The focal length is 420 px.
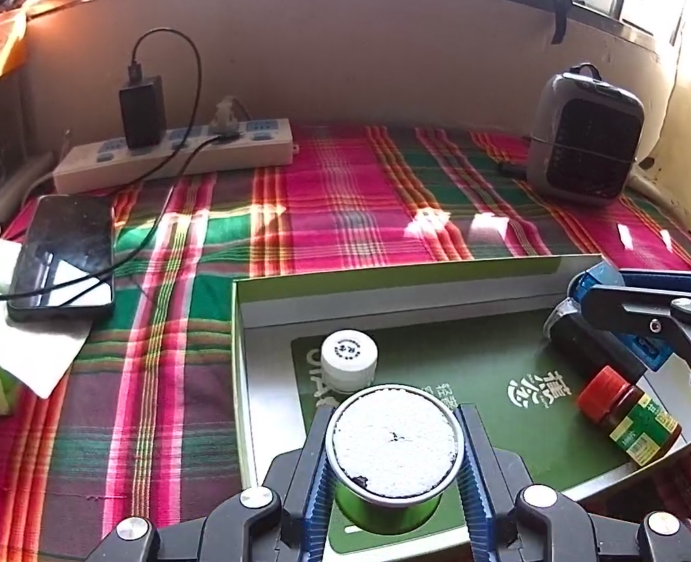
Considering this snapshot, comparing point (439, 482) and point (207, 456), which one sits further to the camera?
point (207, 456)

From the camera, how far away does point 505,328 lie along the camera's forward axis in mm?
242

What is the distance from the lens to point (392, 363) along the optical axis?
8.60 inches

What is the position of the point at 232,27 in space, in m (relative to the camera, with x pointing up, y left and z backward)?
(0.299, 0.141, -0.419)

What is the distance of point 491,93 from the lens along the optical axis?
500 millimetres

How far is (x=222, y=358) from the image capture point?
0.21m

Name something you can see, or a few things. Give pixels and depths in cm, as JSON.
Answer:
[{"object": "red-capped bottle", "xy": [629, 415], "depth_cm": 16.1}, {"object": "shallow box tray", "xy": [272, 309], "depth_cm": 22.6}, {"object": "white-capped bottle", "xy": [350, 357], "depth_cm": 19.6}, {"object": "green can", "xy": [392, 463], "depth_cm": 8.9}]

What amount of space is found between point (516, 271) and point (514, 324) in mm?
33

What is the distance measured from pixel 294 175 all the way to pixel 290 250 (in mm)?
120

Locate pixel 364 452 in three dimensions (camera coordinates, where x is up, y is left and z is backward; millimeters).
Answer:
(-40, -4, -91)

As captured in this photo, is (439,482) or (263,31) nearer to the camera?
(439,482)

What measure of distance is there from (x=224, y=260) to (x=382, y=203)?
14.6 cm

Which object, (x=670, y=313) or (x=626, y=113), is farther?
(x=626, y=113)

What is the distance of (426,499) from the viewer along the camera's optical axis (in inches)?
3.26

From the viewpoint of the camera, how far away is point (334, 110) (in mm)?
500

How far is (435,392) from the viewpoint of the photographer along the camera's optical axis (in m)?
0.20

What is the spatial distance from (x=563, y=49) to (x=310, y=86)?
1.138ft

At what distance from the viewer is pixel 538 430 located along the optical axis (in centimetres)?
18.7
